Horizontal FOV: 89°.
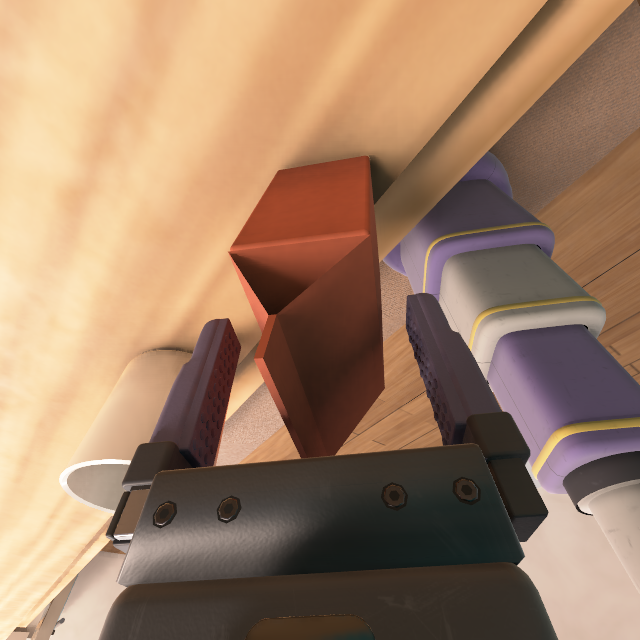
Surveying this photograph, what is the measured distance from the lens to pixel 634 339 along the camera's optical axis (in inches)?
63.26

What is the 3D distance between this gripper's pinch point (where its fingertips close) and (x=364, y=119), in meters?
0.101

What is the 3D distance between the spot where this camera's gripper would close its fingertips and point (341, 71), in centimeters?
11.1

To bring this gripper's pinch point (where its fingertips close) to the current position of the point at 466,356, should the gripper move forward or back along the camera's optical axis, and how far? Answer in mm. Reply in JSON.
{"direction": "back", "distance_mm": 36}

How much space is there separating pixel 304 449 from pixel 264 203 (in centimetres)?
9.7

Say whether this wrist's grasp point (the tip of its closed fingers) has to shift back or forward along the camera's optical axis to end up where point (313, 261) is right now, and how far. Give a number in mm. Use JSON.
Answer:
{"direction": "back", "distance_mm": 28}

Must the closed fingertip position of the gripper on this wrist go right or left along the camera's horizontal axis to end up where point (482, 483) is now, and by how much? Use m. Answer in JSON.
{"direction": "right", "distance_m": 0.030}

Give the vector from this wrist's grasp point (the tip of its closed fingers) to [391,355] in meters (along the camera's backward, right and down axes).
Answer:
(-1.525, 0.365, 0.180)

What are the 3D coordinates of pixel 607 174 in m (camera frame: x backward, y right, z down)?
(-1.090, 0.964, -0.488)

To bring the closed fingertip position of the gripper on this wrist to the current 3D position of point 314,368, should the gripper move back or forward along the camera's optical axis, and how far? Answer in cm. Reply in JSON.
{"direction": "back", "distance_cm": 3.2}

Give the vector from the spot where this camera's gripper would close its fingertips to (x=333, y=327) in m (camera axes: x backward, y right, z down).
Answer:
(0.031, 0.005, 0.001)

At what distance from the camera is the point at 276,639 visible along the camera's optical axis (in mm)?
47

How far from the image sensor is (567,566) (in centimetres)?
239.6

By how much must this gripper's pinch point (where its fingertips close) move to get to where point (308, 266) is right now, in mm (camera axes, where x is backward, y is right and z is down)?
(28, -3, -18)

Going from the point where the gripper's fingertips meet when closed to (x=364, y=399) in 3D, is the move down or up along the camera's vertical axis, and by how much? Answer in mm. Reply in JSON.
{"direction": "down", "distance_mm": 32}

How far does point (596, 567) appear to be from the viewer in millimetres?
2272

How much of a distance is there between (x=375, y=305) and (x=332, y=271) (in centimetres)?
3.2

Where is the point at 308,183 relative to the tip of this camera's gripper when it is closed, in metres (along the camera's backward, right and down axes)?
(-0.012, -0.005, -0.061)

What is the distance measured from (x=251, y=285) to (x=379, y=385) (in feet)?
0.242

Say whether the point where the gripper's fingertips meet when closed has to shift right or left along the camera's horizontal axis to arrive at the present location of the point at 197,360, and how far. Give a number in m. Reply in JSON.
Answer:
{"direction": "left", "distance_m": 0.041}
